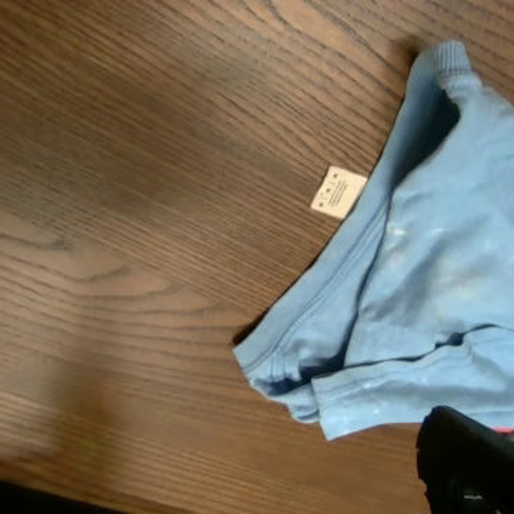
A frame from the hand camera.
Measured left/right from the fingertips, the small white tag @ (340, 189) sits 8 cm to the right.
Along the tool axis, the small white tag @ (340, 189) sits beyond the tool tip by 18 cm.
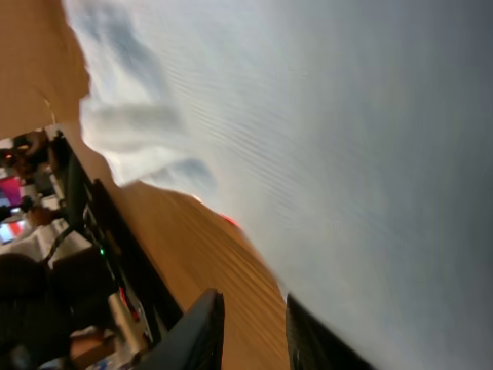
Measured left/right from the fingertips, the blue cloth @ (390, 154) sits 3 cm to the right.
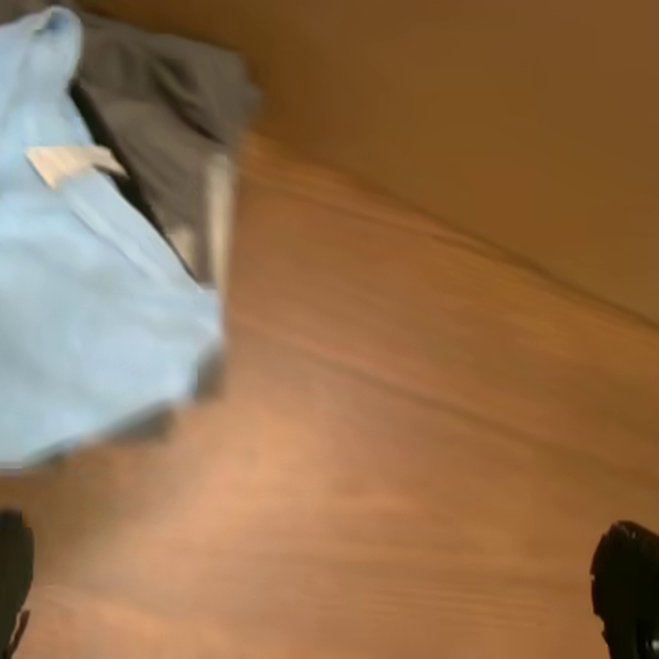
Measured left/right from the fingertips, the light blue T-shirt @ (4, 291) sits 16 cm to the left.
